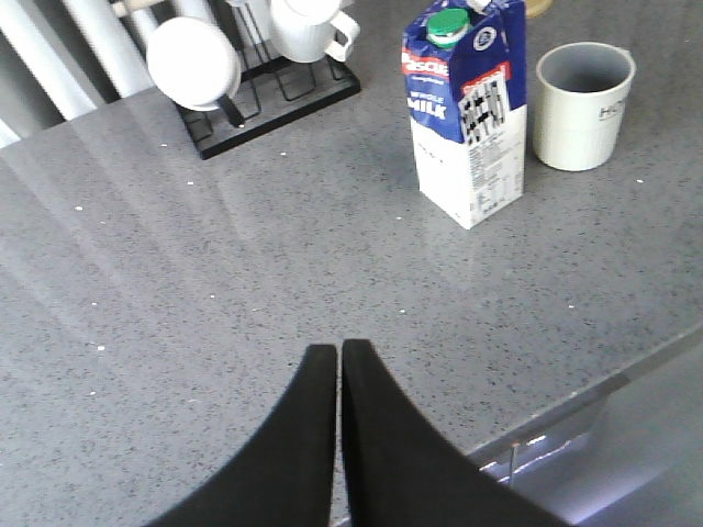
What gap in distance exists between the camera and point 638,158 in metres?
0.535

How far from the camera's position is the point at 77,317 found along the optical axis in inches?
21.41

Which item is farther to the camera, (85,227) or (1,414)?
(85,227)

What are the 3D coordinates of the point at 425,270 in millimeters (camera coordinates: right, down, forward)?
(69, 29, 503)

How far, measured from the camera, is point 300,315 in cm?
49.7

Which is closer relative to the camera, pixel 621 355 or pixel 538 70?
pixel 621 355

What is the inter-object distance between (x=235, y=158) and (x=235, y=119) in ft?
0.224

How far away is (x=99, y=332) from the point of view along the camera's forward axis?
1.732 feet

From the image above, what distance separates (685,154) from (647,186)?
0.185 ft

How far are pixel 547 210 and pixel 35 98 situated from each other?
69.0cm

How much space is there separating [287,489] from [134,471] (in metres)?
0.434

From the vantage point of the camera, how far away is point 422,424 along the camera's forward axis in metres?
0.079

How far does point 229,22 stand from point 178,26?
0.243 metres

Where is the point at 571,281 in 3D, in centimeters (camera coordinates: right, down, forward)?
(19.0, 3.6, 46.8)

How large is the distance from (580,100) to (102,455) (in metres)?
0.504

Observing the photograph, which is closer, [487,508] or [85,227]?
[487,508]

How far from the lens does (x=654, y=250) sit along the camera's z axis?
470 millimetres

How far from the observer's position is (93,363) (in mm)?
505

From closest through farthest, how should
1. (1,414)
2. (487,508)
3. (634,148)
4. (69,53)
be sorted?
(487,508)
(1,414)
(634,148)
(69,53)

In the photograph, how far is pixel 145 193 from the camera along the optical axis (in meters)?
0.645

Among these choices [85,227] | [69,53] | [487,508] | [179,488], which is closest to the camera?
[487,508]

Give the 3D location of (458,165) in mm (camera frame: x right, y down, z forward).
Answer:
(92, -64, 463)

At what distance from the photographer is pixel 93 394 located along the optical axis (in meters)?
0.485
